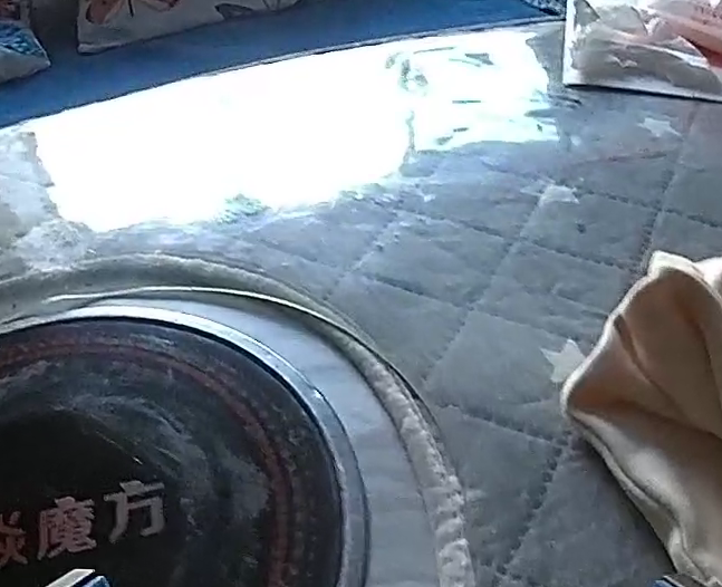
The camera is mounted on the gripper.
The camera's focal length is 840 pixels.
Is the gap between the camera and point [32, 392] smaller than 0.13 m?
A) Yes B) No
B

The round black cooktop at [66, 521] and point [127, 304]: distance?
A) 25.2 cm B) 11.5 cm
B

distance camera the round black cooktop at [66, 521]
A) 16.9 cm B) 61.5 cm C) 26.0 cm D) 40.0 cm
C

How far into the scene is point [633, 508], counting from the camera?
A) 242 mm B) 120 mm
A

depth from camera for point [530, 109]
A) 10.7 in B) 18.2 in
B

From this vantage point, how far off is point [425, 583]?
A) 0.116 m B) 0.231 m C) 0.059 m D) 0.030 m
B

